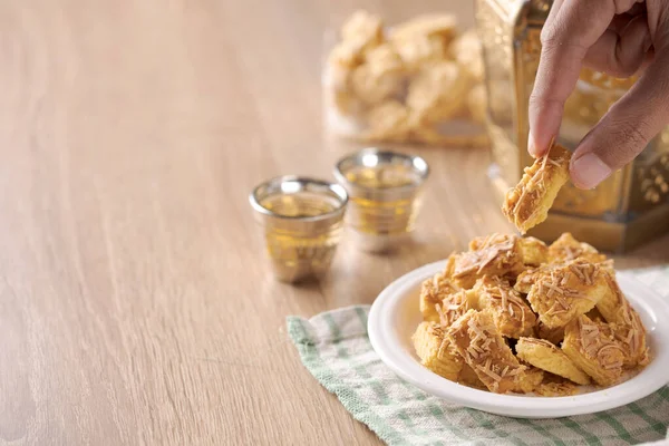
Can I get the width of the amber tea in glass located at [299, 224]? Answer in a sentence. The physical width of the amber tea in glass located at [299, 224] comes out to 2.5 in.
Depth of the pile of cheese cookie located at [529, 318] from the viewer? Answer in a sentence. The pile of cheese cookie located at [529, 318] lies at roughly 29.2 in from the camera.
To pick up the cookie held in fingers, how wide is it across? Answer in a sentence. The cookie held in fingers has a width of 0.8 in.
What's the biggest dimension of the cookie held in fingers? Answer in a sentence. The object referred to as the cookie held in fingers is roughly 1.9 in long.
